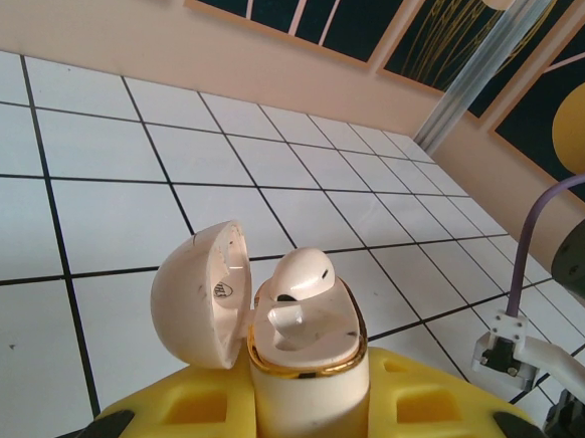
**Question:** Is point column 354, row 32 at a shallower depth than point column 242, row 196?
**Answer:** no

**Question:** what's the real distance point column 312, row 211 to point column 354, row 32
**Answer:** In the real scene, point column 312, row 211 and point column 354, row 32 are separated by 322 mm, point to point.

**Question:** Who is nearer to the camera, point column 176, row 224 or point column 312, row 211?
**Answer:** Comparing point column 176, row 224 with point column 312, row 211, the nearer to the camera is point column 176, row 224.

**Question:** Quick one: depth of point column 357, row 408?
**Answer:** Point column 357, row 408 is at a depth of 67 mm.

